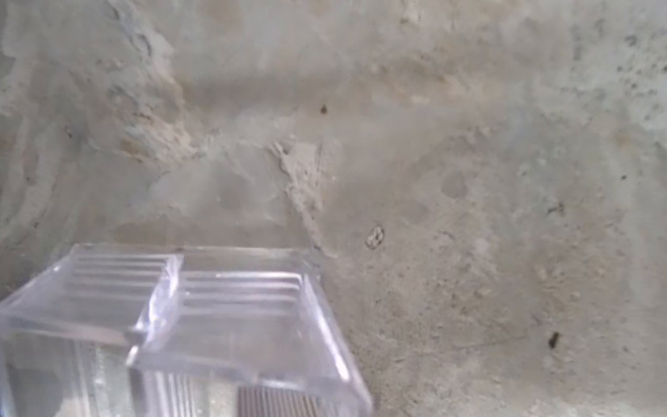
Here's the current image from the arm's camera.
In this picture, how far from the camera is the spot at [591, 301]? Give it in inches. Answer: About 4.5 in from the camera.
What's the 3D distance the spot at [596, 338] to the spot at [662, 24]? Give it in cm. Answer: roughly 5.9 cm
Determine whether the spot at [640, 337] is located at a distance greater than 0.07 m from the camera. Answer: Yes
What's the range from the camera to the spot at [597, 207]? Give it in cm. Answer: Approximately 11.2 cm.
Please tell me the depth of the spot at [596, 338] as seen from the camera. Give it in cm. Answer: Looks like 11.5 cm.
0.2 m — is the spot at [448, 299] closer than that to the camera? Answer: Yes
